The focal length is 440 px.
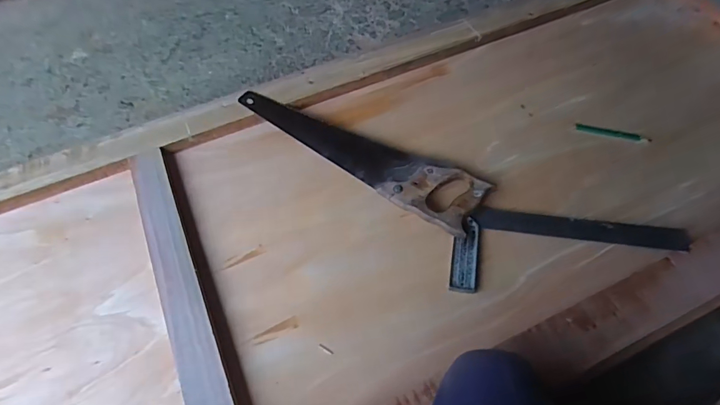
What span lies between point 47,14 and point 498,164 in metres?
1.26

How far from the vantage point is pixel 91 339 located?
26.66 inches

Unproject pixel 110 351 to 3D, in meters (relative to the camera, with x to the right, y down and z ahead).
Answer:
(-0.373, 0.223, 0.666)

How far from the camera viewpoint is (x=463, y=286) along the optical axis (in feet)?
2.26

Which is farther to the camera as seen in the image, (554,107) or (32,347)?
(554,107)

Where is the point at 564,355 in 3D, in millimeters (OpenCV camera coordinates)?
(278, 207, 603)

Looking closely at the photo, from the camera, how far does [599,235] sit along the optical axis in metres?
0.72

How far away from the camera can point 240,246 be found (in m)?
0.75

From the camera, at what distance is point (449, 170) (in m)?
0.77

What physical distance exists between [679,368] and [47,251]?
40.31 inches

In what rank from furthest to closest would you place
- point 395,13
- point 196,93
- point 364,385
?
point 395,13
point 196,93
point 364,385

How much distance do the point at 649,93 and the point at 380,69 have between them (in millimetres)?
541

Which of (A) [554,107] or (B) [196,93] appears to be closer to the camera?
(A) [554,107]

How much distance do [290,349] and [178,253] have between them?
23.6 centimetres

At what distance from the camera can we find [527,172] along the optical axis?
0.81 m

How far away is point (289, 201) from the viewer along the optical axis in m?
0.78

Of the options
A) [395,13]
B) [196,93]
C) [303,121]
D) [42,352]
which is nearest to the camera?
[42,352]

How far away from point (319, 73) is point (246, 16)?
1.337 ft

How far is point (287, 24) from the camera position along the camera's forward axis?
117.3cm

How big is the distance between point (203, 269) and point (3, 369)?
31.4cm

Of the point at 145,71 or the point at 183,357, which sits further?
the point at 145,71

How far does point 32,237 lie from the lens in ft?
2.50

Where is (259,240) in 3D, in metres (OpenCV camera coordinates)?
(-0.170, 0.065, 0.754)
